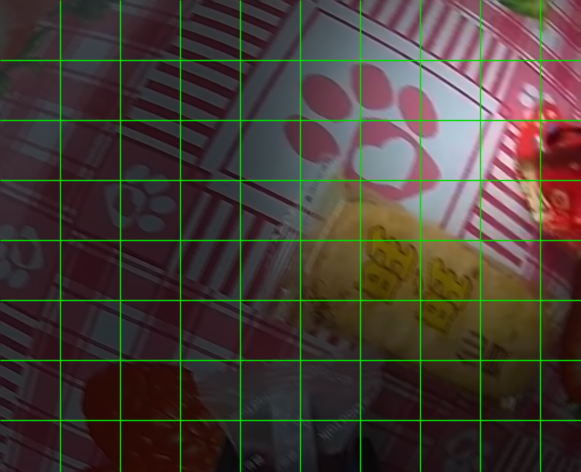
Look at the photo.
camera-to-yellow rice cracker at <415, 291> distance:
10.7 centimetres
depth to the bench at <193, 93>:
11.5 centimetres
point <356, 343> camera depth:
11.8 centimetres
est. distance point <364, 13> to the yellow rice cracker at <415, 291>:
8.8 centimetres
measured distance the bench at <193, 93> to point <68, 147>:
3.8 centimetres
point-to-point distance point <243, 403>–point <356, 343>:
3.6 centimetres
